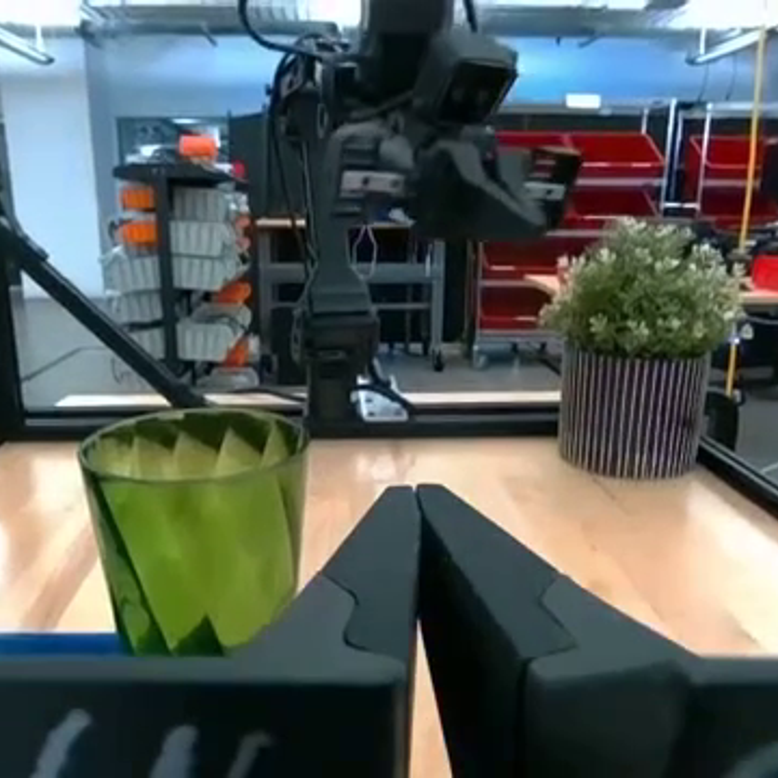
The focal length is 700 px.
Would the potted plant make it through a 8.7 cm-wide passage? Return a boolean.
False

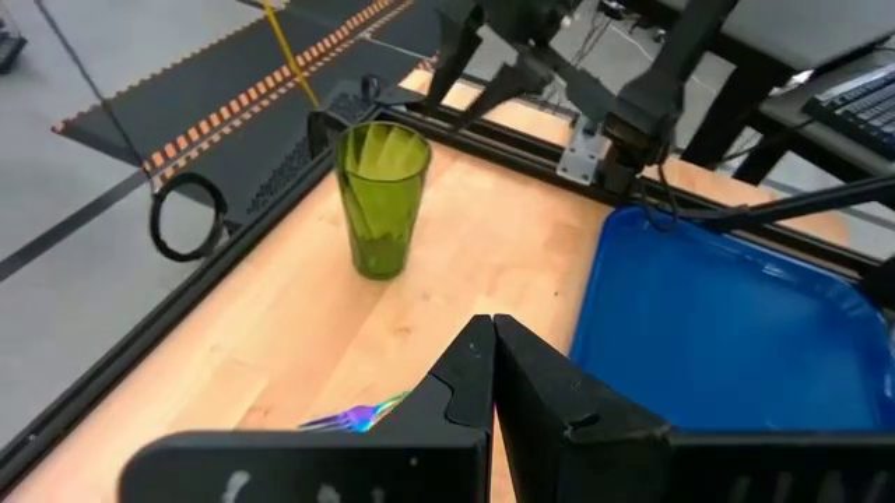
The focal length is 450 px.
Would the cup make it through a 3.3 cm-wide passage? Return a boolean.
False

